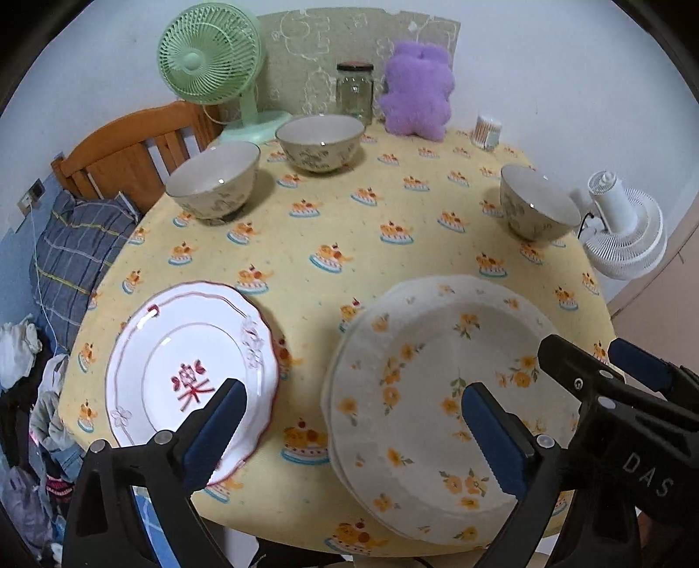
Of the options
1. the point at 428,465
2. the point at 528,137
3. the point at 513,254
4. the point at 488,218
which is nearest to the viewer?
the point at 428,465

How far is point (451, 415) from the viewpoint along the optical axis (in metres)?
0.181

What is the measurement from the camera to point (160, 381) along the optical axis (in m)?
0.191

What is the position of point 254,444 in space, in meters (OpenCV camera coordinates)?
(-0.065, 0.092, 0.152)

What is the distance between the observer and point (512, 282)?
26.4cm

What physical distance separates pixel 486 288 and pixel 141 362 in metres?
0.321

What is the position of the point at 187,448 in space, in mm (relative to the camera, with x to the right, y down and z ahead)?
(-50, 43, 61)

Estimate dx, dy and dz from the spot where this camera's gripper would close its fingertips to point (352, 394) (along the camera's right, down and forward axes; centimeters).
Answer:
(0.0, 2.2, 3.3)

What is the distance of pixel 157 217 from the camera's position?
1.032 feet

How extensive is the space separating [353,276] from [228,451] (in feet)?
0.624

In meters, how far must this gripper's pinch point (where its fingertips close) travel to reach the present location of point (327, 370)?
0.088

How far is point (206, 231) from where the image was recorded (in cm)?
29.8

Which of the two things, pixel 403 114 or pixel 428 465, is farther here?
pixel 403 114

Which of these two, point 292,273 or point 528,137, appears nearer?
point 292,273

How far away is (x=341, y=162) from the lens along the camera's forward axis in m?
0.328

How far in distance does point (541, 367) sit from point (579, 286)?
10.67 inches

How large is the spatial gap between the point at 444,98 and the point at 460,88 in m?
0.109

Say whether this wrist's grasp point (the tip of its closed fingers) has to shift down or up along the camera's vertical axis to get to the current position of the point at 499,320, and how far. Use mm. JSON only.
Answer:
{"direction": "up", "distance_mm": 22}

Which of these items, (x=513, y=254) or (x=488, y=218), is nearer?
(x=513, y=254)

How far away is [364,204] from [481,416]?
0.957 feet

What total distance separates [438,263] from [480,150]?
1.203ft

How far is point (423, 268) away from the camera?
271mm

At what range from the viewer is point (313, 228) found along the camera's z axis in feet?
0.976

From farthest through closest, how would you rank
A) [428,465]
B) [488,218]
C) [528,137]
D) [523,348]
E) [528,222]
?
[528,137]
[488,218]
[528,222]
[523,348]
[428,465]

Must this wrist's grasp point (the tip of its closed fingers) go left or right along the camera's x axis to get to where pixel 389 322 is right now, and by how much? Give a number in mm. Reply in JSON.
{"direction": "right", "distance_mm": 27}

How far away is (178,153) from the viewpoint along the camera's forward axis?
0.568 m

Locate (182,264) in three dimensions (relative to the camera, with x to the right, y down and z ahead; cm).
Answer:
(-20.2, -4.8, 27.0)
